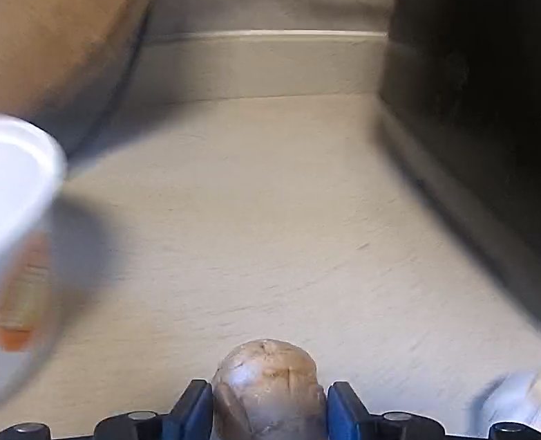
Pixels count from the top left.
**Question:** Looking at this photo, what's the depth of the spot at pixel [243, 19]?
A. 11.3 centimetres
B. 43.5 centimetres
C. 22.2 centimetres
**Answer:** B

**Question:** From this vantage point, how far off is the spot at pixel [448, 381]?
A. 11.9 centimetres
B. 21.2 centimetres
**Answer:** B

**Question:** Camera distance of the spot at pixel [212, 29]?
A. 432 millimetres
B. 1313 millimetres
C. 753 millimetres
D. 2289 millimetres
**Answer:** A

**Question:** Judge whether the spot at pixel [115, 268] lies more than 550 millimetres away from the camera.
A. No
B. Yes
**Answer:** A

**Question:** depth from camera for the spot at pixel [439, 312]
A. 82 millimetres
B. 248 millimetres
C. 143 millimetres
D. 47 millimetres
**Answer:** B

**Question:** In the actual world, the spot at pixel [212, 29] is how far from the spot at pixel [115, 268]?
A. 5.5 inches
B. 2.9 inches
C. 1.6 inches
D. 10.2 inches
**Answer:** D

